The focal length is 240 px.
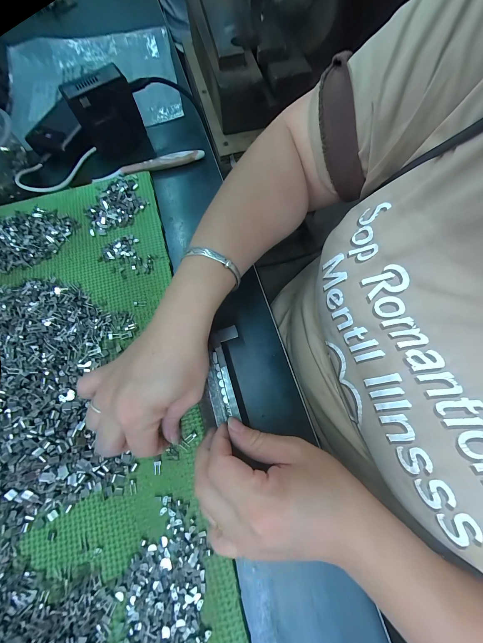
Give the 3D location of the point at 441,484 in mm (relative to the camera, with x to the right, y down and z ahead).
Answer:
(107, 88, 129)

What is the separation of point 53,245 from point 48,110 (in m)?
0.281

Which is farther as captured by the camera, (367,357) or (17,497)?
(17,497)

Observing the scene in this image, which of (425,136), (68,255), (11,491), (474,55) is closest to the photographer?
(474,55)

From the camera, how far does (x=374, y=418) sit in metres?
0.162

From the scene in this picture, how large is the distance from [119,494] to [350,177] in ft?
1.108

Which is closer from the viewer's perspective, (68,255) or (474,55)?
(474,55)

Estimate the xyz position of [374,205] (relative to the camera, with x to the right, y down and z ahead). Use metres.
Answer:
(0.102, -0.088, 0.182)

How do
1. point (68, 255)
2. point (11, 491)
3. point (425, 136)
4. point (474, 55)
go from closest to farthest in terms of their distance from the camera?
point (474, 55)
point (425, 136)
point (11, 491)
point (68, 255)

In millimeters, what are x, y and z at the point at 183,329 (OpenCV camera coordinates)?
(-42, 6, 172)

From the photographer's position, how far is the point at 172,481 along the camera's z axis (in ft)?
0.676

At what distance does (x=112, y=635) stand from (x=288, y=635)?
0.425 ft

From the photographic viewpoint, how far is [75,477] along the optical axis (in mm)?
199

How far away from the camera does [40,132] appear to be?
335 millimetres

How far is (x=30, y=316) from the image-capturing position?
0.240 meters

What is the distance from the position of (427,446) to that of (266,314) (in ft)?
0.540

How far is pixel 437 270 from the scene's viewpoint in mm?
144

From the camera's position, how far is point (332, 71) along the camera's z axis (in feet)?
0.631

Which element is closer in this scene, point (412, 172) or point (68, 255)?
point (412, 172)

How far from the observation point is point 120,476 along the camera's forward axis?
0.675 ft

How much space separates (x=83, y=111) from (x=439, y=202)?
40.4 centimetres

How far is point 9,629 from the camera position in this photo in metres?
0.173

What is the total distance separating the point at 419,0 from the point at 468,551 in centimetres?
32.1
